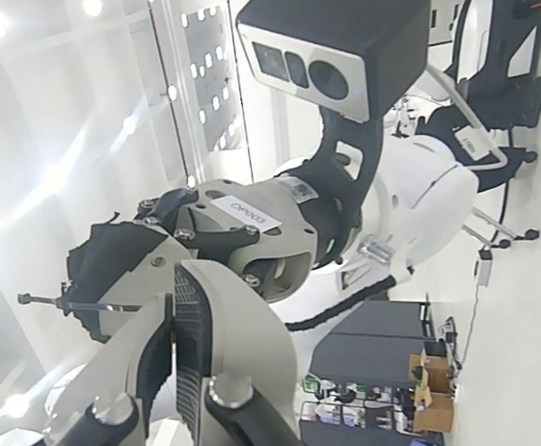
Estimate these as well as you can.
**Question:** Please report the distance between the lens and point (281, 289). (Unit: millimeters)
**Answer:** About 225 mm

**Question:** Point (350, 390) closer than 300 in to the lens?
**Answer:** Yep

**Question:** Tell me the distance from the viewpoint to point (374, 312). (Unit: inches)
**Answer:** About 192.6 in

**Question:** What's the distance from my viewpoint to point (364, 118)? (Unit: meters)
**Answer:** About 0.195 m

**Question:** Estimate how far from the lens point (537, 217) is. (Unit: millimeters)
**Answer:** About 2736 mm

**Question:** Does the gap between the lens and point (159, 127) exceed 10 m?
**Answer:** Nope

